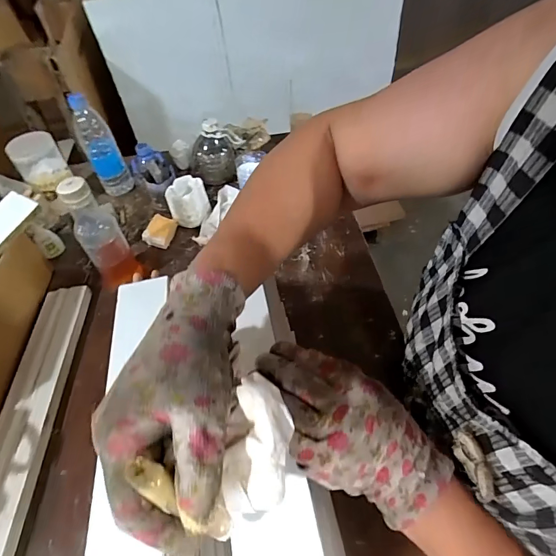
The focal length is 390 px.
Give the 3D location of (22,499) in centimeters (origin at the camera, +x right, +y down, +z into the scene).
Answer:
(-30.1, 26.1, 45.9)

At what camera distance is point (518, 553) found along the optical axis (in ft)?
0.856

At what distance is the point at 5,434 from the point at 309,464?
47.5 cm

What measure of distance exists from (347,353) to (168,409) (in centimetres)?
41.3

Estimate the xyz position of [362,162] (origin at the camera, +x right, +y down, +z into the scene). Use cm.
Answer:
(6.8, -9.3, 31.8)

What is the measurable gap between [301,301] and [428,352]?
329 mm

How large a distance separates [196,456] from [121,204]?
74.3cm

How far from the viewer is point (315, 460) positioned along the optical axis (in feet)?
0.823

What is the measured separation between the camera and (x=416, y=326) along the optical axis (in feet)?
1.107

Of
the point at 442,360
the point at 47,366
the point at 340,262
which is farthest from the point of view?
the point at 340,262

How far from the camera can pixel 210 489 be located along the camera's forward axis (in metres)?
0.191

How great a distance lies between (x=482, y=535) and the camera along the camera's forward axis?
10.57 inches

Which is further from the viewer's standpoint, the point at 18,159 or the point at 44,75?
the point at 44,75

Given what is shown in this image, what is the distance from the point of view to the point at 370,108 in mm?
326

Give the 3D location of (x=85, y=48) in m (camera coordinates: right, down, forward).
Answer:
(-0.525, -0.624, 1.071)

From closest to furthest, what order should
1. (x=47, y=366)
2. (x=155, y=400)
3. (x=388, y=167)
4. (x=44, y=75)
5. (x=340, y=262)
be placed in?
(x=155, y=400) → (x=388, y=167) → (x=47, y=366) → (x=340, y=262) → (x=44, y=75)

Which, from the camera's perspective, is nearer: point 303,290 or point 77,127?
point 303,290

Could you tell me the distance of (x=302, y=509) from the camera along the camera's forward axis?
0.248 m

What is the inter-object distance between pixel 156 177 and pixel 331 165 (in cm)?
54.5

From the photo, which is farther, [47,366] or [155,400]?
[47,366]

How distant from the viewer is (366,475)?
0.257 metres

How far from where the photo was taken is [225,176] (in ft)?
2.698

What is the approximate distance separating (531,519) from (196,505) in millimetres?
201
